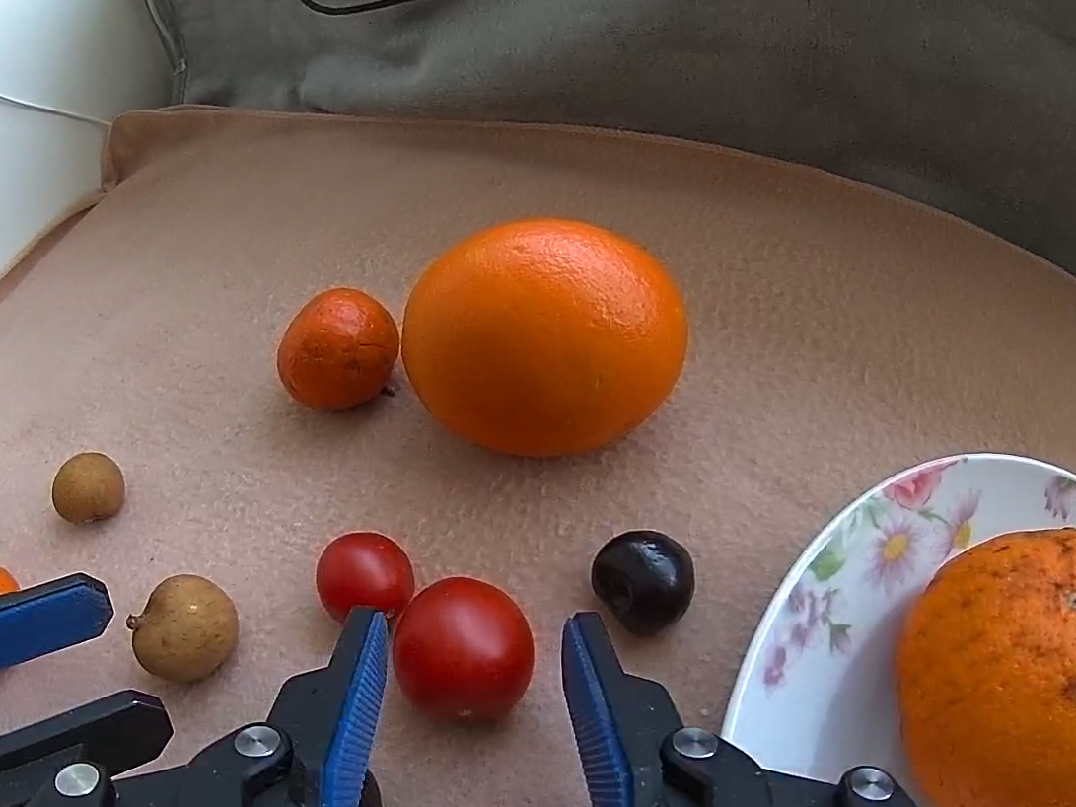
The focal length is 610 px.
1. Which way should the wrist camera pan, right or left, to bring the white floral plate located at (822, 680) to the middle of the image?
Right
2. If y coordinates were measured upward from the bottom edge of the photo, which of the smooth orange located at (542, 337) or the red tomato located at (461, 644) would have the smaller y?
The red tomato
